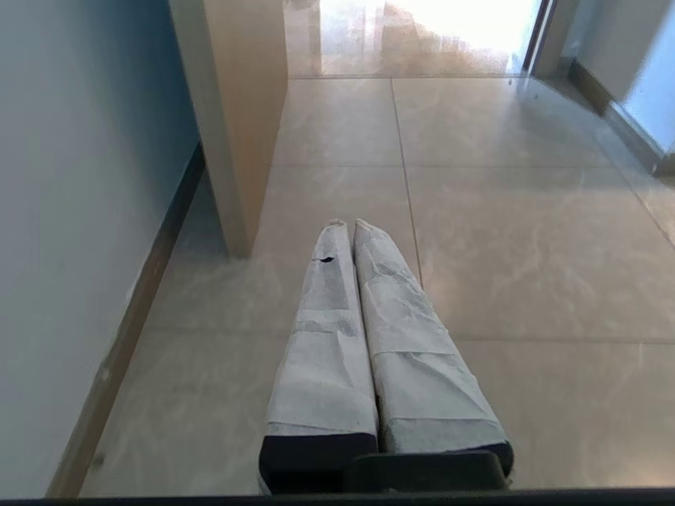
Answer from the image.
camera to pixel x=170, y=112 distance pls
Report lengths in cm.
Roughly 112.9 centimetres
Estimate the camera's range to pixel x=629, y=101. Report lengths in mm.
Roughly 1467 millimetres
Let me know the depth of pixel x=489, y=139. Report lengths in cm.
Roughly 149.6 centimetres
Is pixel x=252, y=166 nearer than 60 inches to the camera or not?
Yes
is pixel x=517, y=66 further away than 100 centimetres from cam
Yes
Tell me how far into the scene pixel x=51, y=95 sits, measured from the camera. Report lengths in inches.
Roughly 25.3 inches
